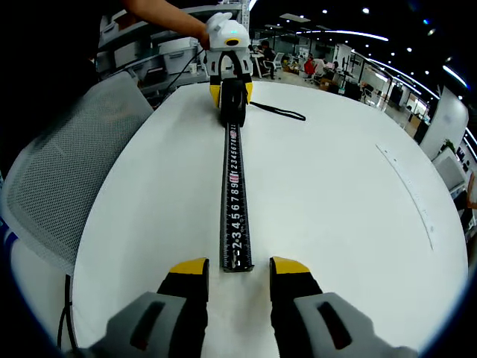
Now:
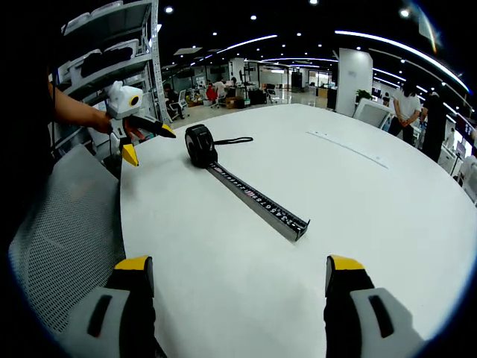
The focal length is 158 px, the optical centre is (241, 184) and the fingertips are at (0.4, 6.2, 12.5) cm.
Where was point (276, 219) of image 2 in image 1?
[226, 229]
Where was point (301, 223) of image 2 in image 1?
[246, 258]
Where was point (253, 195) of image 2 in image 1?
[234, 182]
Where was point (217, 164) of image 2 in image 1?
[238, 128]
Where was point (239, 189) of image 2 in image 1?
[229, 166]
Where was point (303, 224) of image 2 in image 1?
[247, 262]
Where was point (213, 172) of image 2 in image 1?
[227, 135]
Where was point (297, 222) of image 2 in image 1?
[243, 253]
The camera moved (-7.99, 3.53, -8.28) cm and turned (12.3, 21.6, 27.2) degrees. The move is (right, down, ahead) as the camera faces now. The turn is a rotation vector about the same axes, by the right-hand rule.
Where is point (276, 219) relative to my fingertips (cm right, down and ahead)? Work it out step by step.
Same point in image 1: (226, 229)
Lens distortion: small
Corrected for the turn = (226, 229) rotated by (-12.3, -21.6, -27.2) degrees = (195, 292)
Disparity in x = 195 - 276 = -81 px
Pixels from centre = 195 - 241 = -46 px
Depth = (focal length × move right - pixels from centre × move ahead) / disparity = (158 × (-7.99) - (-46) × (-8.28)) / (-81) = (-1262.42 - 380.88) / (-81) = -1643.3 / (-81) = 20.3 cm
Right of the camera ≈ 4.6 cm
Down from the camera ≈ 4.7 cm
Offset = (right, down, depth) - fingertips = (4.6, 4.7, 20.3) - (0.4, 6.2, 12.5) = (4.2, -1.5, 7.8) cm
Would closing now pinch that exact spot? no
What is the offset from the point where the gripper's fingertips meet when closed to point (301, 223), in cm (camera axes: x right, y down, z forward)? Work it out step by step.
Same point in image 1: (246, 258)
Lens distortion: small
Corrected for the turn = (246, 258) rotated by (-12.3, -21.6, -27.2) degrees = (232, 308)
Disparity in y = 308 - 223 = 85 px
Pixels from centre = 308 - 184 = 124 px
Depth = (focal length × move down - pixels from centre × move ahead) / disparity = (158 × 3.53 - 124 × (-8.28)) / 85 = (557.74 - (-1026.72)) / 85 = 1584.46 / 85 = 18.6 cm
Right of the camera ≈ 7.7 cm
Down from the camera ≈ 5.0 cm
Offset = (right, down, depth) - fingertips = (7.7, 5.0, 18.6) - (0.4, 6.2, 12.5) = (7.3, -1.2, 6.1) cm
Would closing now pinch that exact spot? no
